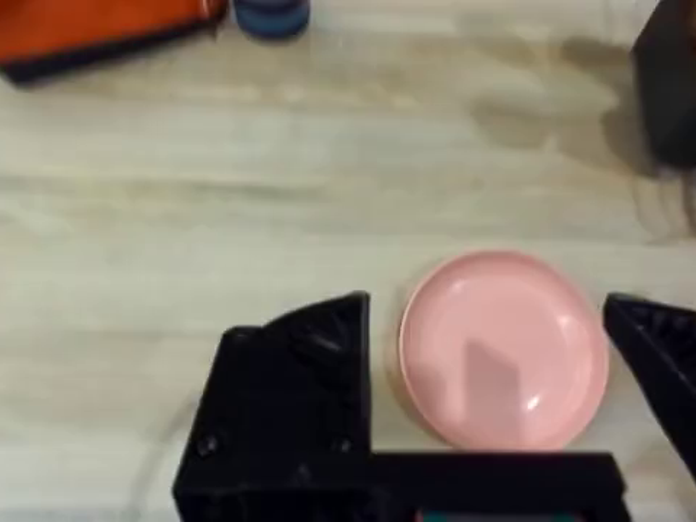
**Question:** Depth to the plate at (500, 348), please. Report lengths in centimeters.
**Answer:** 45.8

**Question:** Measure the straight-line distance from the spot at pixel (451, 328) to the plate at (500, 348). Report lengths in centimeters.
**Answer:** 4.7

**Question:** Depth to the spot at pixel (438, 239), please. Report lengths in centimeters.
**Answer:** 48.6

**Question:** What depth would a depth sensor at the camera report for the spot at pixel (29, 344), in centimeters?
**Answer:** 44.7

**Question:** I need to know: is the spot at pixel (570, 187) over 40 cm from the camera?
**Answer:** Yep.

